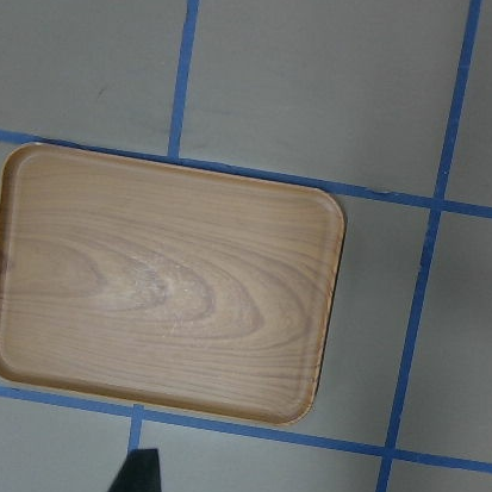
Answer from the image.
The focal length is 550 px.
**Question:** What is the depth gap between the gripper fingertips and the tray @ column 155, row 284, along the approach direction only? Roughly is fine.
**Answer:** Approx. 35 cm.

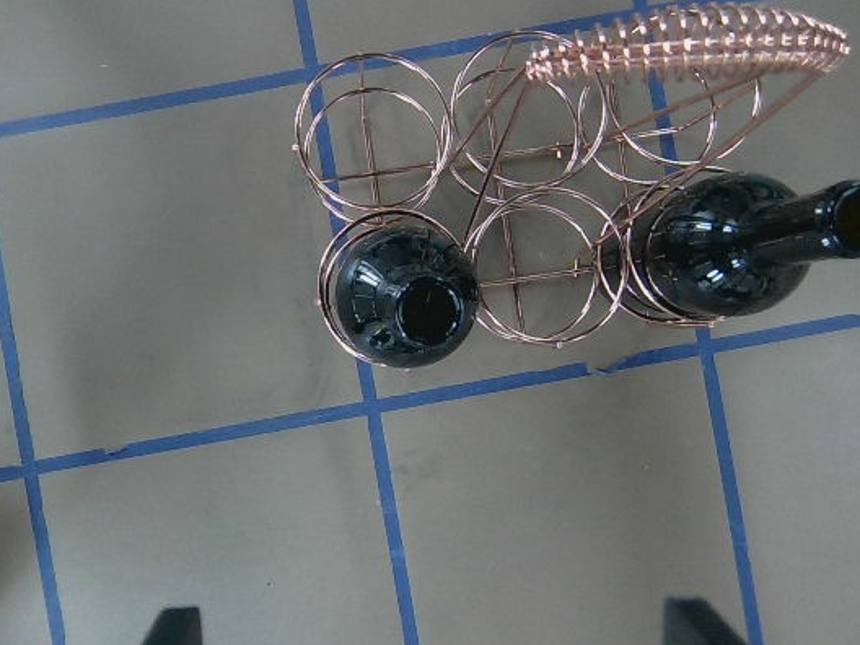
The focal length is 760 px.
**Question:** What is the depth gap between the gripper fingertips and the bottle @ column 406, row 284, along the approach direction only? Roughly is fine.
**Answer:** Approx. 13 cm.

